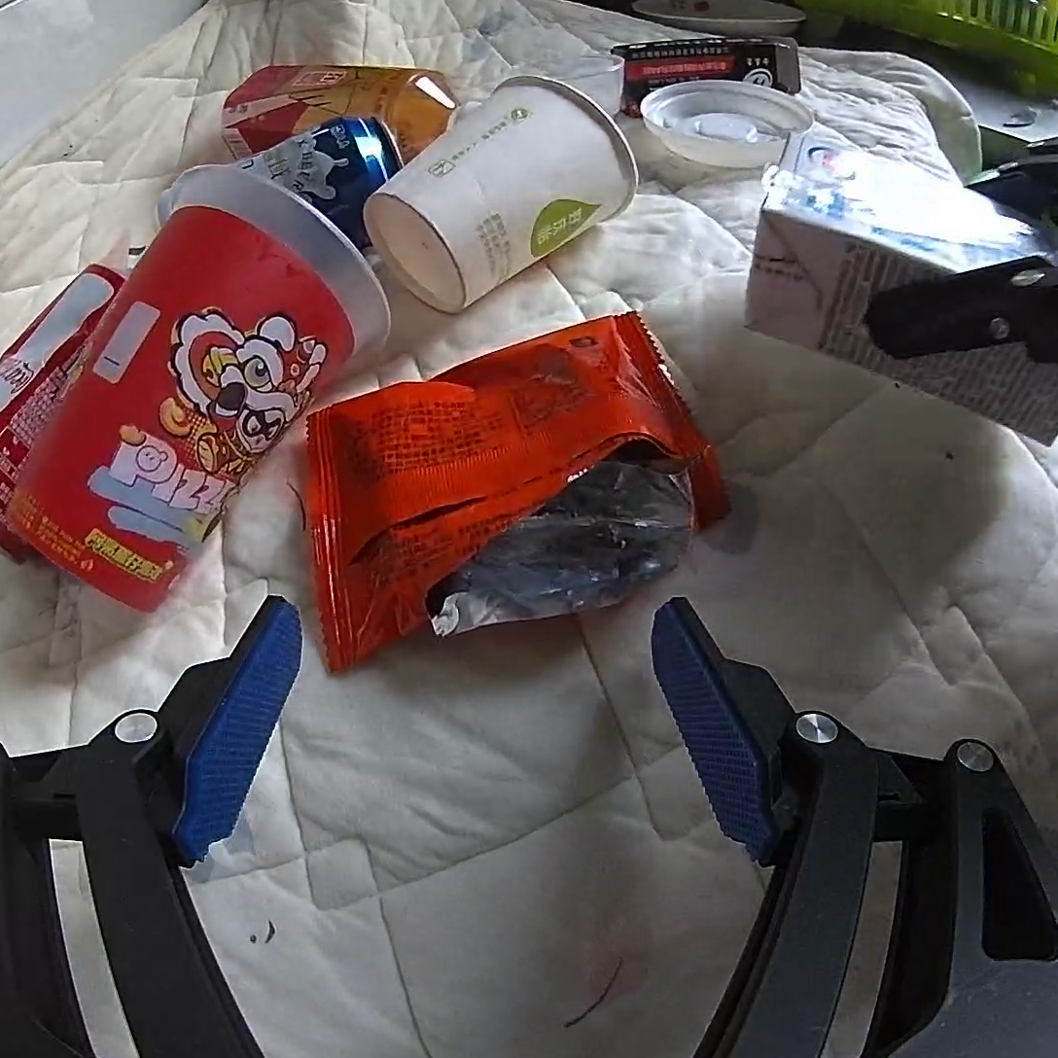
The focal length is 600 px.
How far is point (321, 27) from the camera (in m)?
0.345
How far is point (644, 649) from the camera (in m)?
0.128
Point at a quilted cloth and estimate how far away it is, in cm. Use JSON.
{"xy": [474, 869], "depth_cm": 10.4}
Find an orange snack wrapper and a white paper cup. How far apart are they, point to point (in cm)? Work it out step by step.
Orange snack wrapper: at (420, 470), depth ≈ 14.9 cm
White paper cup: at (533, 167), depth ≈ 18.8 cm
Offset in the image plane ≈ 10.7 cm
Depth offset = 18.8 - 14.9 = 3.9 cm
Straight-line distance = √(offset in the image plane² + depth offset²) = √(10.7² + 3.9²) = 11.4 cm
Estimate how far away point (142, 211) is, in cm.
32.3
